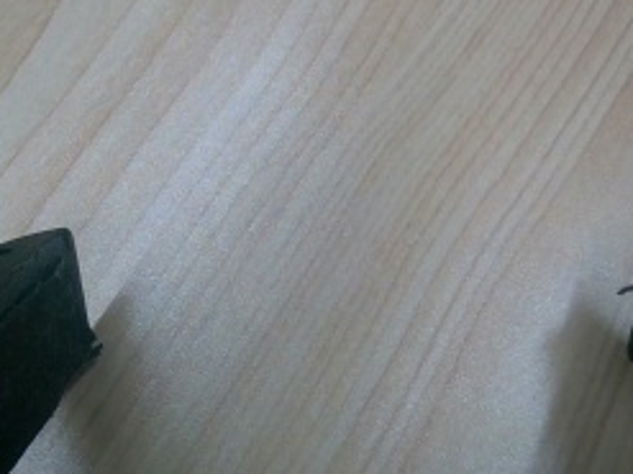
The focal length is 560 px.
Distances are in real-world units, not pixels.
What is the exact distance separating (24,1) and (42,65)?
2.0 centimetres

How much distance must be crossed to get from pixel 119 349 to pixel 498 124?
0.09 m

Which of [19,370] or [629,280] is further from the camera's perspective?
[629,280]

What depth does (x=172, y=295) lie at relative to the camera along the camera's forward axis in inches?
3.88

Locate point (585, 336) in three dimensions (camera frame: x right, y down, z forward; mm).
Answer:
(47, 17, 95)

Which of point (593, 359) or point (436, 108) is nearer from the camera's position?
point (593, 359)

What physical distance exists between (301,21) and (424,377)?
0.08 metres

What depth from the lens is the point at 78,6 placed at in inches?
5.04

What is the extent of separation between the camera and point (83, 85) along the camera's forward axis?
0.12 m

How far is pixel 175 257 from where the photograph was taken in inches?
4.00

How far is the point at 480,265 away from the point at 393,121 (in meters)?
0.03

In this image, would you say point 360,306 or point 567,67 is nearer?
point 360,306

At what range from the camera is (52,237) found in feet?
0.25

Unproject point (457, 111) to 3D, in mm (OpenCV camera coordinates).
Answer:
(29, -26, 115)

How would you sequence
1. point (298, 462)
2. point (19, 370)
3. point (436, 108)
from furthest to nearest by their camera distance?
point (436, 108), point (298, 462), point (19, 370)

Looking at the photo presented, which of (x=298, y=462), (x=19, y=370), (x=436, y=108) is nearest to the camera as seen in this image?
(x=19, y=370)

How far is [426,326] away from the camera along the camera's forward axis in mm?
96

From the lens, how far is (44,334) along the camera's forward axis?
0.07 metres

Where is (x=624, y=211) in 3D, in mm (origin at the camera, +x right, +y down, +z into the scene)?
(59, -5, 105)

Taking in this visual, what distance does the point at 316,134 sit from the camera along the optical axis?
11.3cm

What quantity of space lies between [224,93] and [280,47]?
0.055 feet

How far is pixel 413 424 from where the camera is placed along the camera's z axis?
89 mm
